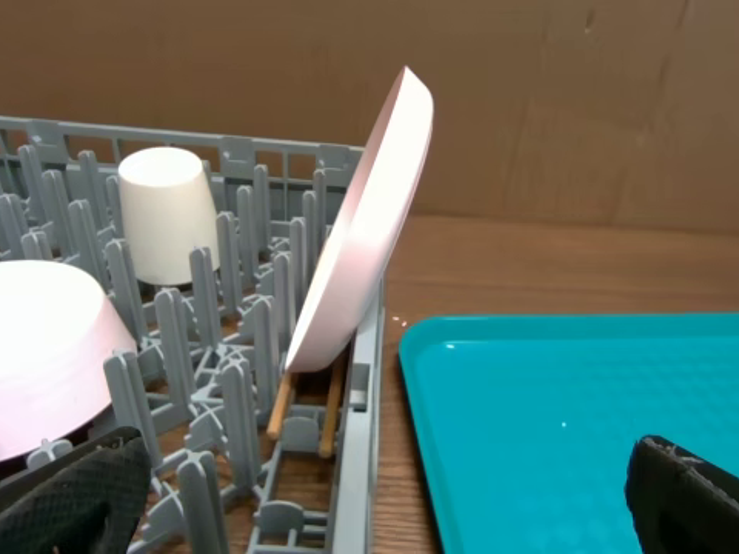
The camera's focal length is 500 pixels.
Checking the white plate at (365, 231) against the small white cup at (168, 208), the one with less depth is the white plate.
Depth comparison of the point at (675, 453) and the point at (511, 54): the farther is the point at (511, 54).
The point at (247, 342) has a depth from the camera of 0.36 m.
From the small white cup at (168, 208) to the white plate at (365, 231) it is 0.20 m.
